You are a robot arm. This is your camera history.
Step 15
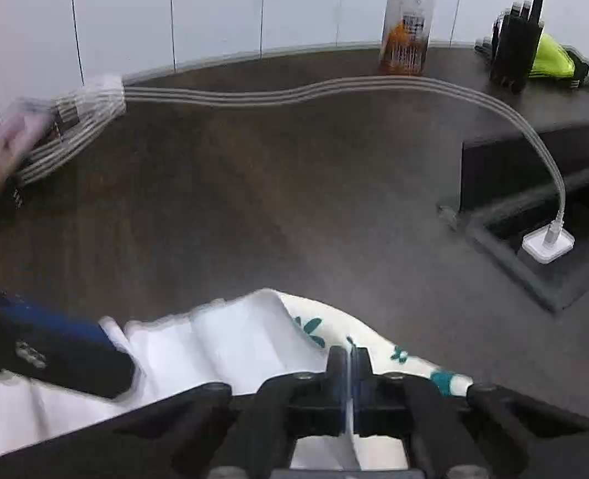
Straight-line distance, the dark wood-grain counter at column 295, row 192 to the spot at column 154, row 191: 110 mm.
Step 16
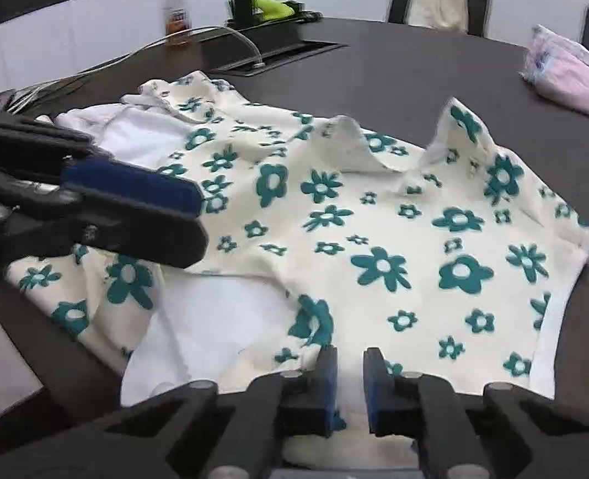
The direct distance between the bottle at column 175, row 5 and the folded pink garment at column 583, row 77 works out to 839 mm.
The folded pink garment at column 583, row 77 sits 464 mm from the camera.
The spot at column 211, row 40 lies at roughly 634 mm from the camera.
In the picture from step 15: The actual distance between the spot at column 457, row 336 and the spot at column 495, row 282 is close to 55 mm.
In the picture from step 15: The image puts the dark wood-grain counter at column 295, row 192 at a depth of 307 mm.
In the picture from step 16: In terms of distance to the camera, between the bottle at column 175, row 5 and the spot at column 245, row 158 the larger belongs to the bottle at column 175, row 5.
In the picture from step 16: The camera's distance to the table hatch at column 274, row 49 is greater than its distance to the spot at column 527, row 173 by 509 mm.
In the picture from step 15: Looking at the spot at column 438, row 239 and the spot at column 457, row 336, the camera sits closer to the spot at column 457, row 336.
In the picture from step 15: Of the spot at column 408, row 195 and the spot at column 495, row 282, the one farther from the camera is the spot at column 408, row 195.
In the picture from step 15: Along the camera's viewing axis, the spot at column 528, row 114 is 466 mm out.
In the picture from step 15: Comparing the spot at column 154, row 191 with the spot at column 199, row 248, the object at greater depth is the spot at column 154, row 191.
